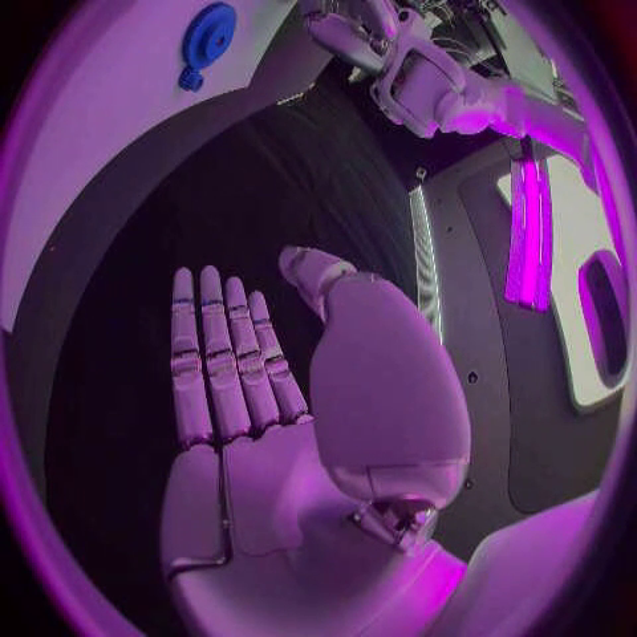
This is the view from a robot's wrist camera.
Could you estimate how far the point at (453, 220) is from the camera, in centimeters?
Around 167.8 centimeters
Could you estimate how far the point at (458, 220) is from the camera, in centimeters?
Around 161.6 centimeters
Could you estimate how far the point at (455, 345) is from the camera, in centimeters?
Around 133.7 centimeters
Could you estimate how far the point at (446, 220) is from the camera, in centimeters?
Around 175.6 centimeters
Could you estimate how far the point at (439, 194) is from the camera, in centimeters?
Around 192.2 centimeters
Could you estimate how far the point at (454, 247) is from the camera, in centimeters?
Around 160.1 centimeters
